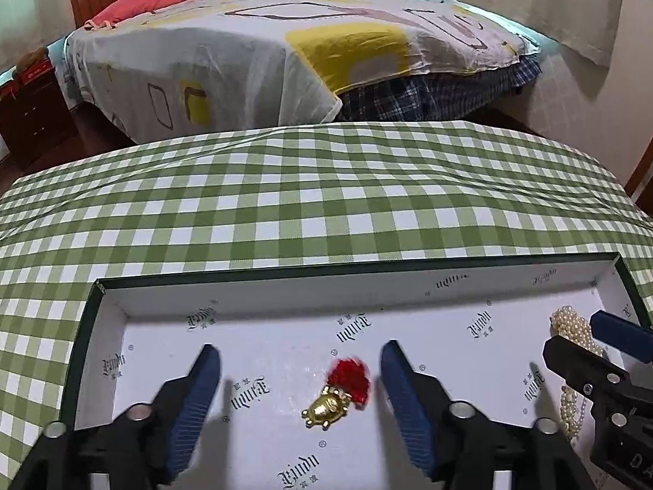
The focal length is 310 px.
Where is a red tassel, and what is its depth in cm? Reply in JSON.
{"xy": [349, 375], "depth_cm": 12.9}
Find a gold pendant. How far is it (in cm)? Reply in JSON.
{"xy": [329, 407], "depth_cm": 12.6}
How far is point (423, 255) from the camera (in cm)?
17.6
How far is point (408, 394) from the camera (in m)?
0.085
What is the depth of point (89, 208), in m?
0.210
